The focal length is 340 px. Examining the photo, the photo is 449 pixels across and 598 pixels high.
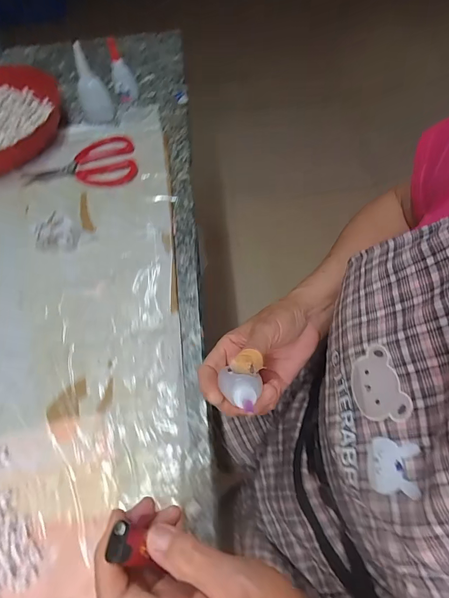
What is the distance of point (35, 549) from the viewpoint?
0.287 meters

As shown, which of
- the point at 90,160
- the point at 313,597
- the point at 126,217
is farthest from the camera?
the point at 90,160

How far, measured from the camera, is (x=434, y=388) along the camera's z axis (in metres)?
0.206

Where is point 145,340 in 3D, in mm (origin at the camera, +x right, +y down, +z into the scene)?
(-88, 45, 373)

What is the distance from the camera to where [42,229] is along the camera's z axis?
0.421 m

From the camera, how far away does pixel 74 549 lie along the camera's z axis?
288 mm

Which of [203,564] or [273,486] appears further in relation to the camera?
[273,486]

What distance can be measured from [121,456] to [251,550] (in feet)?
0.646

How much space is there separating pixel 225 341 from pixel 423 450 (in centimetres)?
16.9

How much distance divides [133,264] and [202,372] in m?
0.195

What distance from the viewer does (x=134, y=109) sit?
0.580 meters

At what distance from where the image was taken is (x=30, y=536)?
0.292 m

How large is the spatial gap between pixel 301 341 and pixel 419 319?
0.112 metres

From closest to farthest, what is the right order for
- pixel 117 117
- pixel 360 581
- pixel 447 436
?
1. pixel 447 436
2. pixel 360 581
3. pixel 117 117

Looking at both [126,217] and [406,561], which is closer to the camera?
[406,561]

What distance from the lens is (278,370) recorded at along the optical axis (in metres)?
0.317

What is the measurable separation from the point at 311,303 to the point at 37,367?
11.76 inches

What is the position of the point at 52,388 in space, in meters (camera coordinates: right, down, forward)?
(-0.180, 0.093, 0.354)

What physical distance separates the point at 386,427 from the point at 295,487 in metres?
0.172

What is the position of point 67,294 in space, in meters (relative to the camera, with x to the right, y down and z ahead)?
(-0.186, -0.005, 0.400)

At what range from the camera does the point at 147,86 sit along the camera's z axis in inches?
24.95

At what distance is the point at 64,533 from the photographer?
29.4cm

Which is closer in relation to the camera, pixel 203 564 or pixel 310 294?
pixel 203 564
